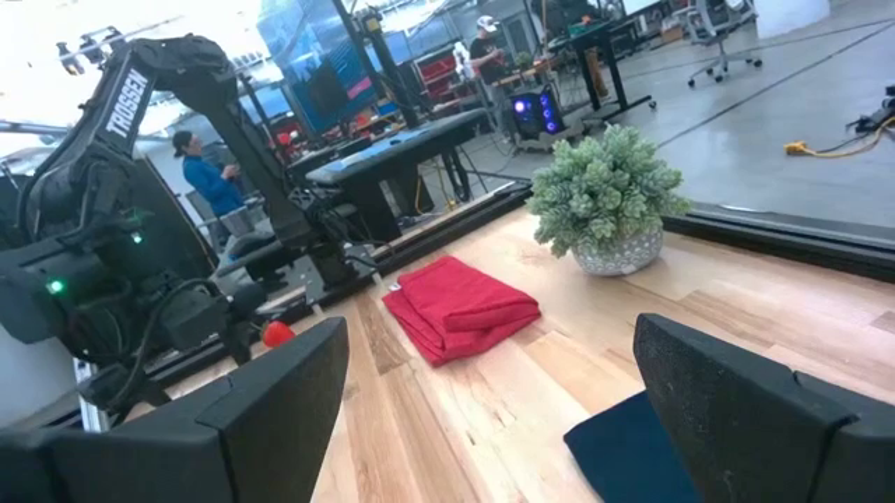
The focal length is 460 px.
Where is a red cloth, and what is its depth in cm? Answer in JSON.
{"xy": [457, 312], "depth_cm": 46.9}
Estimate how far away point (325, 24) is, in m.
1.05
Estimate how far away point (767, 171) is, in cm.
240.0
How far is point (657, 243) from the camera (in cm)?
45.2
